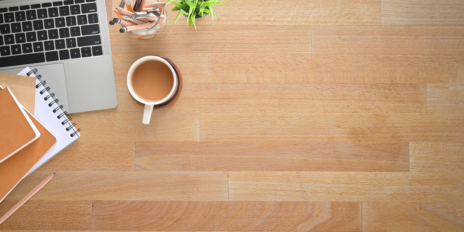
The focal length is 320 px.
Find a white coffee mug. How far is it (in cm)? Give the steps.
Position in the image: (145, 102)
Edges: (148, 123), (151, 55)
Span in pixels = sqrt((151 - 148)^2 + (123 - 55)^2) = 68 px
True span: about 10.7 cm
Distance = focal length * true span / span in pixels = 320 * 10.7 / 68 = 50.4 cm
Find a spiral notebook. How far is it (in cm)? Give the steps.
Position in the image: (51, 117)
Edges: (36, 69), (61, 150)
Span in pixels = sqrt((61 - 36)^2 + (150 - 69)^2) = 85 px
True span: about 14.7 cm
Distance = focal length * true span / span in pixels = 320 * 14.7 / 85 = 55.3 cm
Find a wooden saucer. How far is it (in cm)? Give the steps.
Position in the image: (175, 93)
Edges: (158, 109), (178, 67)
Span in pixels = sqrt((178 - 158)^2 + (109 - 67)^2) = 47 px
True span: about 8.1 cm
Distance = focal length * true span / span in pixels = 320 * 8.1 / 47 = 55.1 cm
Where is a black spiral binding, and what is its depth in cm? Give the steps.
Position in the image: (53, 102)
Edges: (31, 70), (76, 134)
Span in pixels = sqrt((76 - 31)^2 + (134 - 70)^2) = 78 px
True span: about 13.5 cm
Distance = focal length * true span / span in pixels = 320 * 13.5 / 78 = 55.4 cm
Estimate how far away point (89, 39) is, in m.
0.542
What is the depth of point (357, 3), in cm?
56.0
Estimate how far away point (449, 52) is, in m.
0.561
